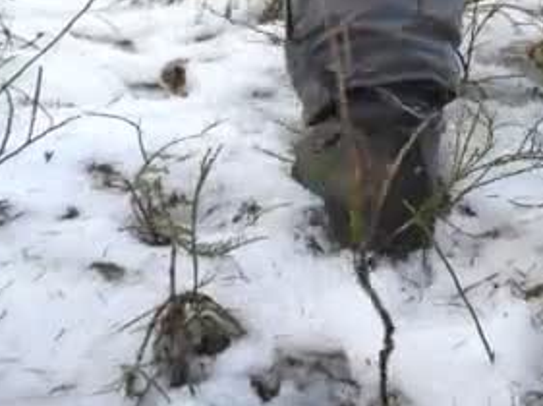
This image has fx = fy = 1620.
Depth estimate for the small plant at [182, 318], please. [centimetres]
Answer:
Roughly 117.4 cm.
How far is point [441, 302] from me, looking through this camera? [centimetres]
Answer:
Roughly 125.4 cm from the viewpoint.
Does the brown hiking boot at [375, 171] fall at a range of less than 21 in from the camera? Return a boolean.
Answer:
false
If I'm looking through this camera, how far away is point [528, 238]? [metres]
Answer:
Roughly 1.333 m.
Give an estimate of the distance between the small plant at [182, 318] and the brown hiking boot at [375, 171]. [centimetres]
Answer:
Around 20.5 cm.
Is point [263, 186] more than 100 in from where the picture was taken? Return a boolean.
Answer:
false
